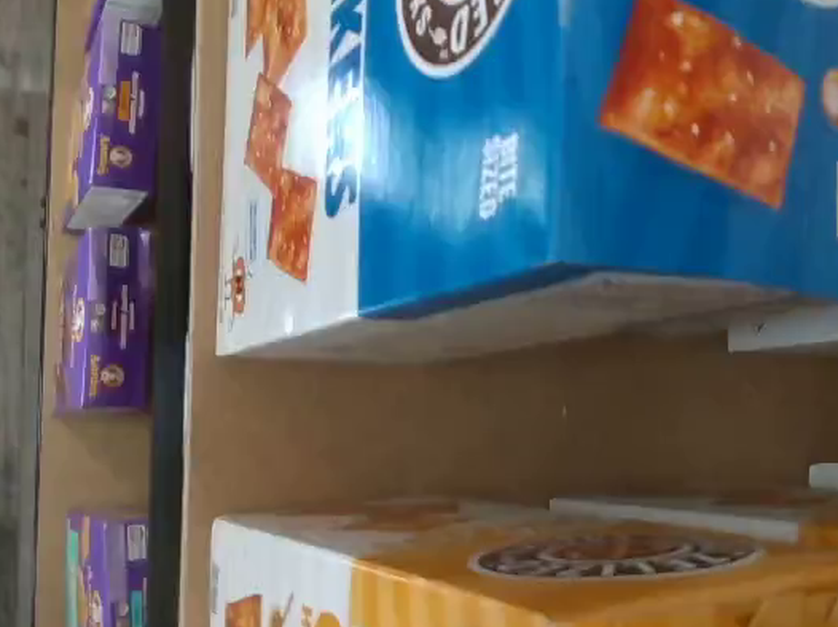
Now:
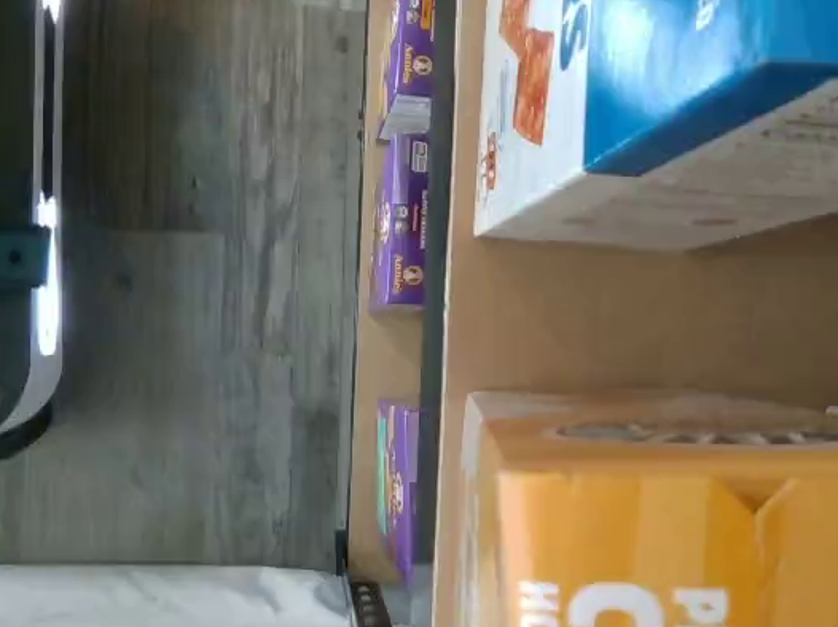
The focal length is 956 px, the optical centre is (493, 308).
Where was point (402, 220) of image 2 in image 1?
[99, 318]
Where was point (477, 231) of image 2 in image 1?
[220, 352]
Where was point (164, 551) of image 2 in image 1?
out of view
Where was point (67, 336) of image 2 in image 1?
out of view
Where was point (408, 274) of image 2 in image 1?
[107, 375]
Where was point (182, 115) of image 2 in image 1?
out of view
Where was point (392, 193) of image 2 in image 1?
[87, 289]
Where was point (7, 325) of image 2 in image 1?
out of view
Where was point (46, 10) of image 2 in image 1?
out of view
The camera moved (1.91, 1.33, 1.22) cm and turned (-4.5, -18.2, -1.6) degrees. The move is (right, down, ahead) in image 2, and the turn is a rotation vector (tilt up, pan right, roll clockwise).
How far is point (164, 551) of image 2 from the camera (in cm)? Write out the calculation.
In image 1: out of view, so can't triangulate
Estimated depth ≈ 99.2 cm
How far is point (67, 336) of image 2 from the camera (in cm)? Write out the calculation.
In image 1: out of view, so can't triangulate
Estimated depth ≈ 98.3 cm
